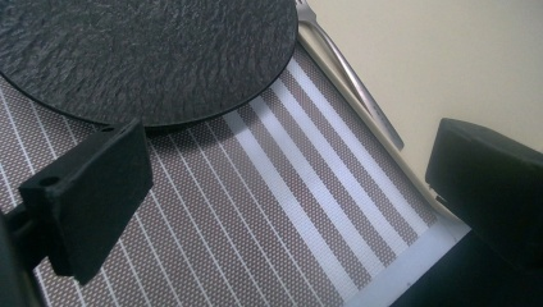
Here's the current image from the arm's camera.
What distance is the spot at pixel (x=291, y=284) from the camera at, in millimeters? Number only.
158
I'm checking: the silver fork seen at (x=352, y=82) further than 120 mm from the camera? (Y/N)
Y
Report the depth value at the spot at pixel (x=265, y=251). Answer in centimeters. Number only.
16.3
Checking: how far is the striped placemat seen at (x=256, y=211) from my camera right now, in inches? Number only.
6.8
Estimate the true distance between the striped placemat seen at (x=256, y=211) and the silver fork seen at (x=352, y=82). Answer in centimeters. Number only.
12.9
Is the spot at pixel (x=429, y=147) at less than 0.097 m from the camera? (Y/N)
N
